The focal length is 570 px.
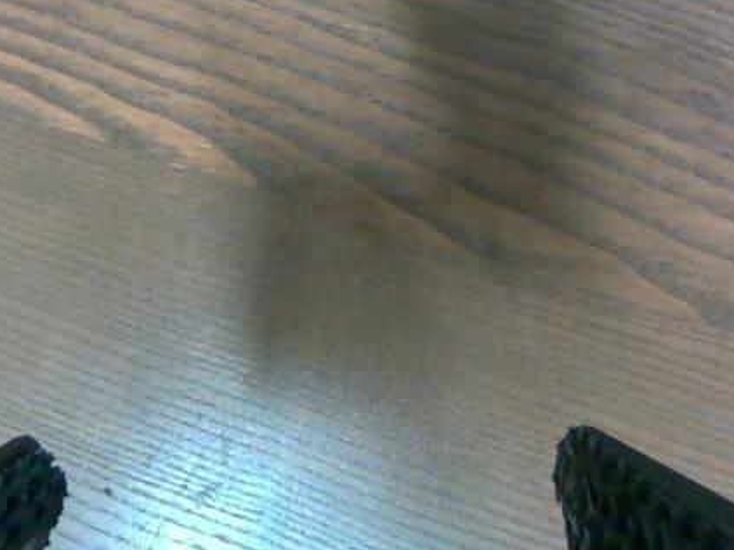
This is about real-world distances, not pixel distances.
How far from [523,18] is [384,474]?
6.72 inches

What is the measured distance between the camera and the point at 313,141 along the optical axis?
20.3 centimetres

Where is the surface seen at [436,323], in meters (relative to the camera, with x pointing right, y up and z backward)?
(0.023, -0.017, -0.200)

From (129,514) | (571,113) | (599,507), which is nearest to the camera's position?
(599,507)

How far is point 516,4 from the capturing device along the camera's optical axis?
0.695 feet

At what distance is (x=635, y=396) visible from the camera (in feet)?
0.661

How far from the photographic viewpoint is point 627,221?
0.207m

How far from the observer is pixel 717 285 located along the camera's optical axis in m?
0.207

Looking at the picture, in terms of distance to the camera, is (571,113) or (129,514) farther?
(571,113)

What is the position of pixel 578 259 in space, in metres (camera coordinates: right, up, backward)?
(0.073, 0.006, -0.205)

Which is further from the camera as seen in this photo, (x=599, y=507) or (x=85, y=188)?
(x=85, y=188)

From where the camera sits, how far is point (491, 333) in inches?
7.89

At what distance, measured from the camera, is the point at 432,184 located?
0.204 metres

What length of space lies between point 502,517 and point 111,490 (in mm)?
134

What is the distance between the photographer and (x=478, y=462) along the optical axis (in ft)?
0.644

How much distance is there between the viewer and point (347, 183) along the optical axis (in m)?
0.202

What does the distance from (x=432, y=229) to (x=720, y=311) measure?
101mm

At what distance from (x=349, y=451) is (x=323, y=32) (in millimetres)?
151

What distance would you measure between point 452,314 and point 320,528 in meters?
0.086

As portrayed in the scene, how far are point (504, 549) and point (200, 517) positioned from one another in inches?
4.06

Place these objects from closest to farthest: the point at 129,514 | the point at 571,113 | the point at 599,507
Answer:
the point at 599,507
the point at 129,514
the point at 571,113

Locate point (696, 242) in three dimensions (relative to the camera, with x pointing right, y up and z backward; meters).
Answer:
(0.113, 0.012, -0.208)
